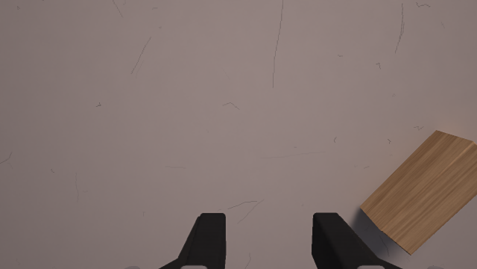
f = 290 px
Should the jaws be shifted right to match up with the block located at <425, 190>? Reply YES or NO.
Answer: YES
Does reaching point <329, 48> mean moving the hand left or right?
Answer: right
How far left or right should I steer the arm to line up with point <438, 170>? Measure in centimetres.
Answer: right 9.8 cm
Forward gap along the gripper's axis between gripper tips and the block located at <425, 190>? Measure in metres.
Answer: approximately 0.054 m
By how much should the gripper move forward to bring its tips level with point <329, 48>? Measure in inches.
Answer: approximately 3.2 in
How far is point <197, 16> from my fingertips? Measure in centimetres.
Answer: approximately 12.7 cm
